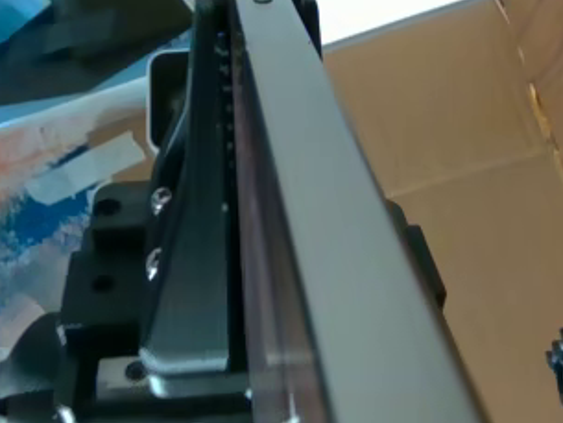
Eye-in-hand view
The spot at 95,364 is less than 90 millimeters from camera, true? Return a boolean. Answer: false
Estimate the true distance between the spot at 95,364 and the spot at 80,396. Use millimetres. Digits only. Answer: 8
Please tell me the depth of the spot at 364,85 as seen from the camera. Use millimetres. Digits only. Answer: 810
